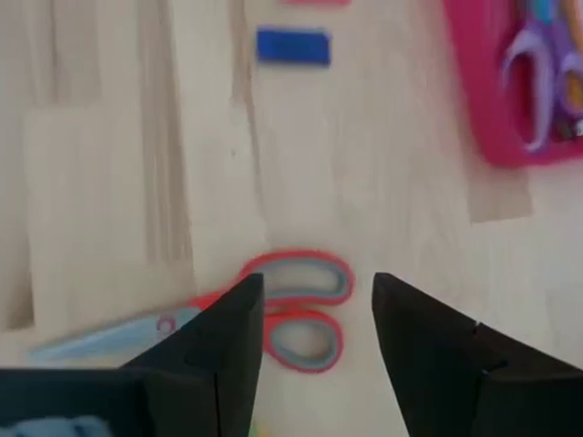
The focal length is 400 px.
For the purple-handled scissors at (543, 43) to get to the blue eraser, it must be dragged across the image to the left.
the location of the red scissors at (145, 331) relative to the purple-handled scissors at (543, 43), in camera left/right, up/down, forward/back: 0.262 m left, 0.189 m down and 0.034 m back
best vertical move in the frame to get closer to the blue eraser: up
